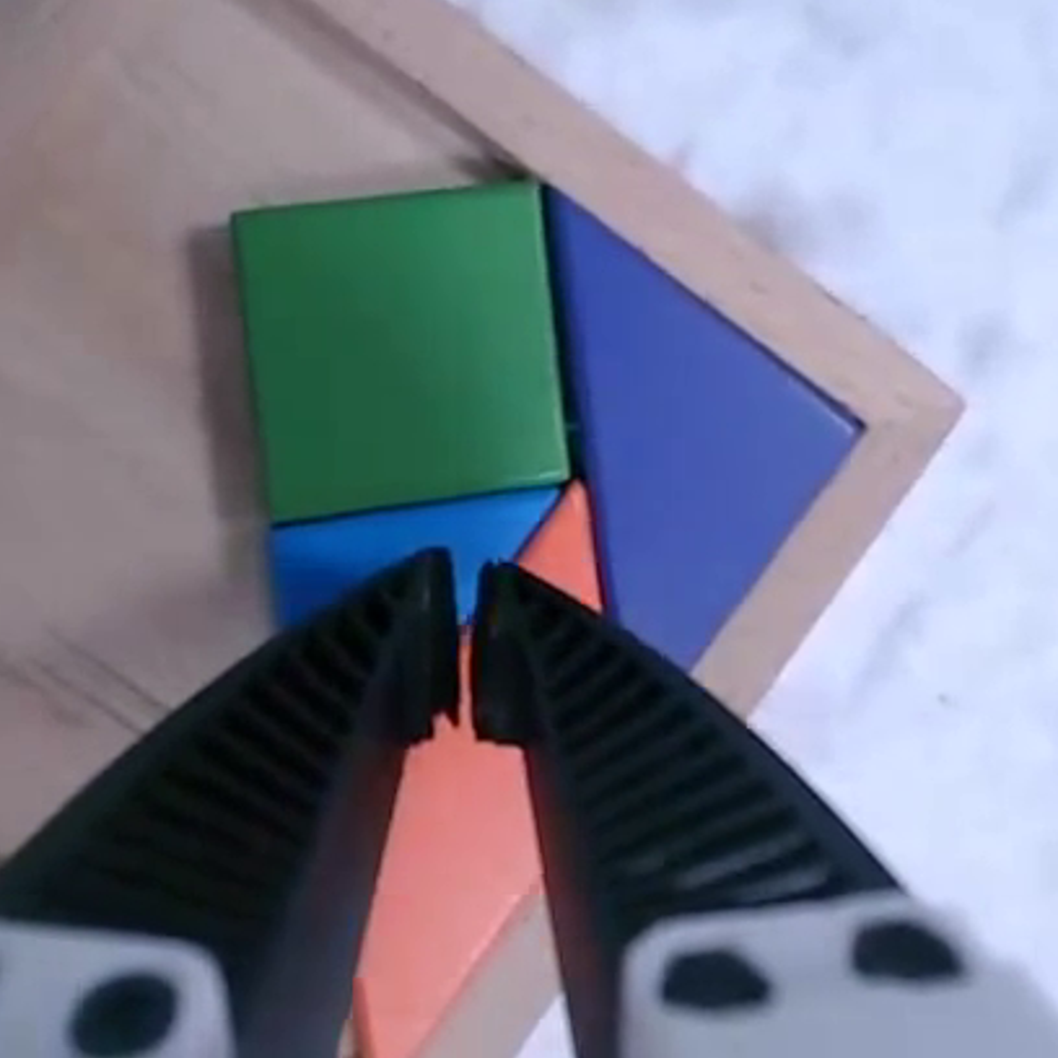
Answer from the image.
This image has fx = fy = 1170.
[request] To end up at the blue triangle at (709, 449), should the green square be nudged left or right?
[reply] Right
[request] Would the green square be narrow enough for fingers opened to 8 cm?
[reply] Yes
